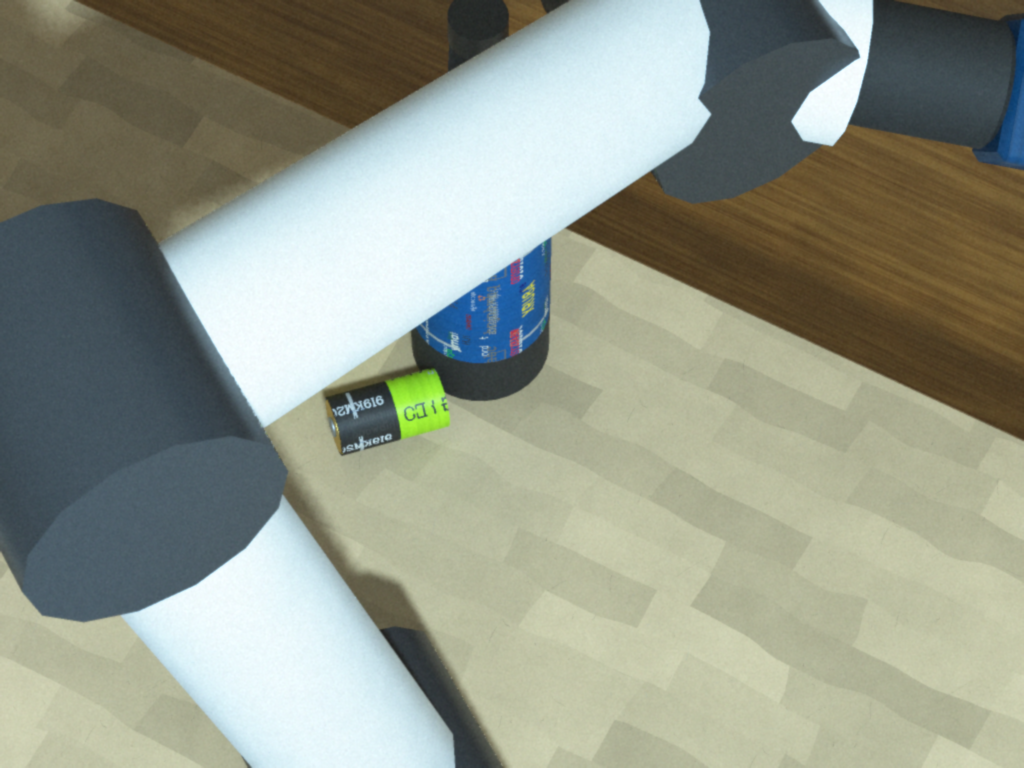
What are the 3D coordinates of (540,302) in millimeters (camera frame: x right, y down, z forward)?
(15, -43, 2128)

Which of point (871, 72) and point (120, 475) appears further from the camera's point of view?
point (871, 72)

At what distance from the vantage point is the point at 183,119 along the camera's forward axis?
2277 millimetres

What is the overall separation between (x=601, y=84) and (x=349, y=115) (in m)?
1.18

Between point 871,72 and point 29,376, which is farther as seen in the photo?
point 871,72

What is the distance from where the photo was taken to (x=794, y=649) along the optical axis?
2.10 m

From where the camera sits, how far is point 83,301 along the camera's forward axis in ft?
4.78

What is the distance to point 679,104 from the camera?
173.7 centimetres

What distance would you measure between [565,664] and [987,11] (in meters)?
0.54

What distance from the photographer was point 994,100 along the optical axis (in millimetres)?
1816

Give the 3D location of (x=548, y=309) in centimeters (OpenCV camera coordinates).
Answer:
(2.0, -4.0, 215.4)

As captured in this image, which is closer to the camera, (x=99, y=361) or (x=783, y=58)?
(x=99, y=361)

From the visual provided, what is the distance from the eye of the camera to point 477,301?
2093mm

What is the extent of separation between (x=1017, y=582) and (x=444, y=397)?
1.053ft

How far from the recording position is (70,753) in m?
2.07

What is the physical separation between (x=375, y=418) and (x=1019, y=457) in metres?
0.35

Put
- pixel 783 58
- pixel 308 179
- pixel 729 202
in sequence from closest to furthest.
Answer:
pixel 308 179 → pixel 783 58 → pixel 729 202

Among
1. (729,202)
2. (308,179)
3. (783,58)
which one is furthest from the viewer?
(729,202)

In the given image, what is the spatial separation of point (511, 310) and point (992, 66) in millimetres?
381

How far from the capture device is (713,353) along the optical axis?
7.206 ft

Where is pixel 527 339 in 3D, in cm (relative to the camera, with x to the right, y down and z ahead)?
(0.8, -2.4, 214.4)

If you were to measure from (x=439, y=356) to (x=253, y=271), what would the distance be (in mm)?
634

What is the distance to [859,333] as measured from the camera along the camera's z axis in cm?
274.4
